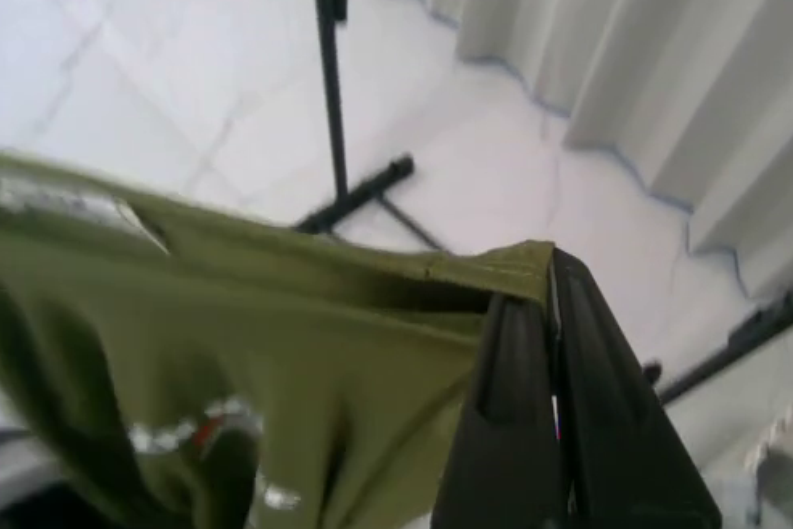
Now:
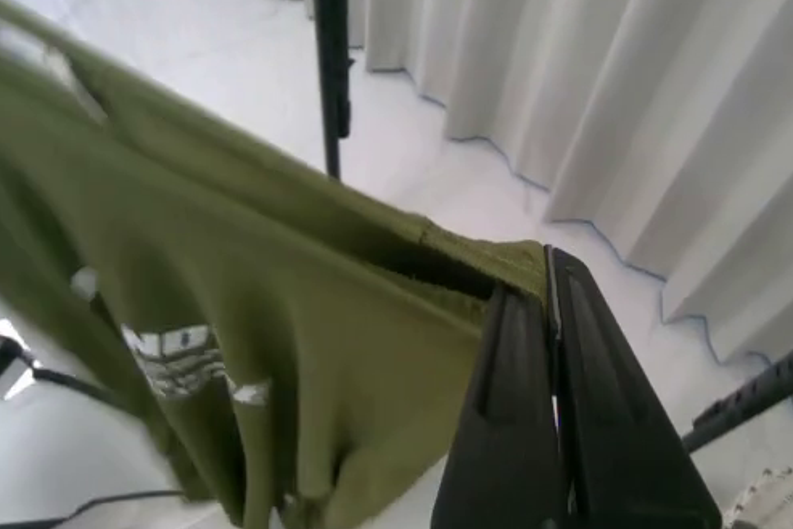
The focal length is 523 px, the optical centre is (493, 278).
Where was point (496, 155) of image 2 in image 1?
[511, 78]
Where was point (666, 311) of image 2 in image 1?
[693, 241]
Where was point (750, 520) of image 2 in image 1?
[785, 447]
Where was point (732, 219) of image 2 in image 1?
[770, 137]
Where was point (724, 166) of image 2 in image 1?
[764, 76]
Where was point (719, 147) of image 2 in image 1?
[760, 53]
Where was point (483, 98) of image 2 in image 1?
[498, 14]
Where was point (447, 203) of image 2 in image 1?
[459, 128]
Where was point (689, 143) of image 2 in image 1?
[725, 51]
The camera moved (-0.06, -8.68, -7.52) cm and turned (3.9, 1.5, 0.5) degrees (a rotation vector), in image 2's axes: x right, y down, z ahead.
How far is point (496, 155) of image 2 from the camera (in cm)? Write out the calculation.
Match in image 1: (511, 78)
Lens distortion: small
Corrected for the turn = (511, 78) rotated by (-3.9, -1.5, -0.5) degrees = (495, 118)
Shift in y = 118 - 155 = -37 px
Pixels from centre = 118 - 278 = -160 px
Depth = (focal length * move down - pixels from centre * move ahead) / shift = (523 * (-8.68) - (-160) * (-7.52)) / (-37) = (-4539.64 - 1203.2) / (-37) = -5742.84 / (-37) = 155.2 cm
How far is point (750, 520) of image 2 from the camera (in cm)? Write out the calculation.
Match in image 1: (785, 447)
Lens distortion: small
Corrected for the turn = (785, 447) rotated by (-3.9, -1.5, -0.5) degrees = (776, 482)
Shift in y = 482 - 520 = -38 px
Pixels from centre = 482 - 278 = 204 px
Depth = (focal length * move down - pixels from centre * move ahead) / shift = (523 * (-8.68) - 204 * (-7.52)) / (-38) = (-4539.64 - (-1534.08)) / (-38) = -3005.56 / (-38) = 79.1 cm
